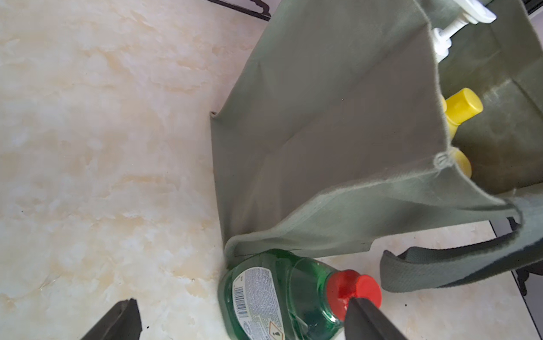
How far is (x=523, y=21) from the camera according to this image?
306mm

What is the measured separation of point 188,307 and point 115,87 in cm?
28.1

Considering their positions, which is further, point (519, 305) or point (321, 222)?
point (519, 305)

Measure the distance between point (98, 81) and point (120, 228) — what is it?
191 millimetres

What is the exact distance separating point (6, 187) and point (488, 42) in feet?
1.761

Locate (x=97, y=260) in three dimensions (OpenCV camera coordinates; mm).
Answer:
(-186, 90, 292)

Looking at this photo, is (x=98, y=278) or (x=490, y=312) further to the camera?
(x=490, y=312)

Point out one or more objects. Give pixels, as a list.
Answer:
- grey-green shopping bag [338, 106]

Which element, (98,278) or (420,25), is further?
(98,278)

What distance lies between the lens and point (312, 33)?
9.72 inches

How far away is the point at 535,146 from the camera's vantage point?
30.4cm

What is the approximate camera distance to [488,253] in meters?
0.175

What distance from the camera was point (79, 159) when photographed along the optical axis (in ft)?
1.036

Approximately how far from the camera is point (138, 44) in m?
0.413

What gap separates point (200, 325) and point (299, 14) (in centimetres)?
31.7

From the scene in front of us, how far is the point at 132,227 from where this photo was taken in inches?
12.64

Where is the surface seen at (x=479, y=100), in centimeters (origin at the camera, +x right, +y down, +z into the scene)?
(21.1, -6.8, 32.0)

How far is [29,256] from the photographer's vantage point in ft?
0.861
